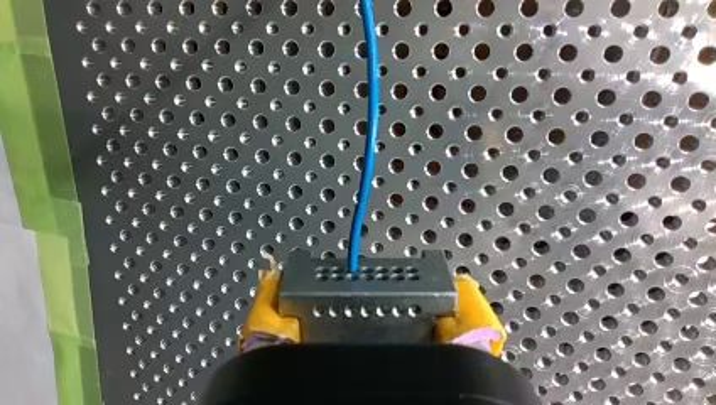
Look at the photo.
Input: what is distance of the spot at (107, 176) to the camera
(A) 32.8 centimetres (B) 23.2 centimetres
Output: A
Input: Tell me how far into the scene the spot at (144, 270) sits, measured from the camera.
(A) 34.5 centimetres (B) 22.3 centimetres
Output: A
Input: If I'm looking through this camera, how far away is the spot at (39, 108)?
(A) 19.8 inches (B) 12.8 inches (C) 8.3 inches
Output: B
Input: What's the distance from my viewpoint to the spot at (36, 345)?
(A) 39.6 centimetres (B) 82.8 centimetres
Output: A
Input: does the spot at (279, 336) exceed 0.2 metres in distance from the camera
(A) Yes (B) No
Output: B
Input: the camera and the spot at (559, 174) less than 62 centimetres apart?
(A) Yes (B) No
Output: A
